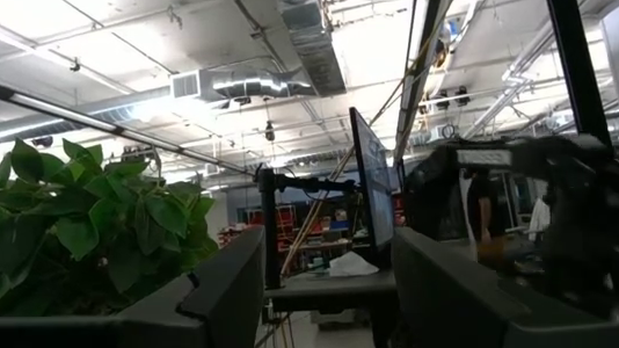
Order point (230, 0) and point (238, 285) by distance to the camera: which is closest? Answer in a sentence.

Weighing point (230, 0) against point (238, 285) for camera distance, the nearer is point (238, 285).

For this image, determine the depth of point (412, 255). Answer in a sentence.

Point (412, 255) is at a depth of 0.1 m.

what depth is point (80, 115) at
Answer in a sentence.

The distance between the camera and point (80, 115) comes out to 3.7 m.

